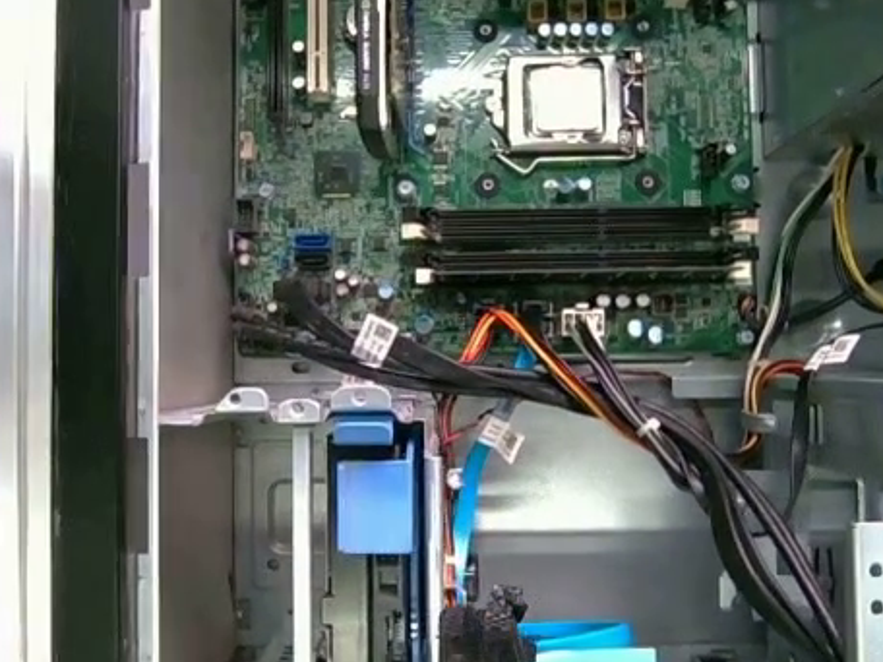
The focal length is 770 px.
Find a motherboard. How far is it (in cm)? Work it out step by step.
Position in the image: (494, 76)
Edges: (239, 110), (748, 110)
Span in the image = 748 - 239 = 509 px
Actual span ~ 24.1 cm
Depth = focal length * actual span / span in the image = 770 * 24.1 / 509 = 36.5 cm
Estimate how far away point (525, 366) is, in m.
0.32
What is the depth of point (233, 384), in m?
0.36
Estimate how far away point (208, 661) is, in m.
0.31
